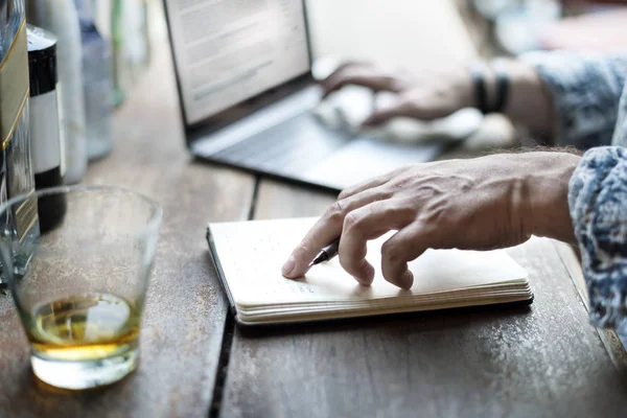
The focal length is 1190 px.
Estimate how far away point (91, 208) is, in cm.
85.4
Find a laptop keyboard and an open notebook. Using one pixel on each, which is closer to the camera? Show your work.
Laptop keyboard: at (285, 146), depth ≈ 117.9 cm
Open notebook: at (339, 291), depth ≈ 85.2 cm
Comparison: 85.2 < 117.9
Closer: open notebook
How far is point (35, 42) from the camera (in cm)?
90.5
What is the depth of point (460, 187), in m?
0.874
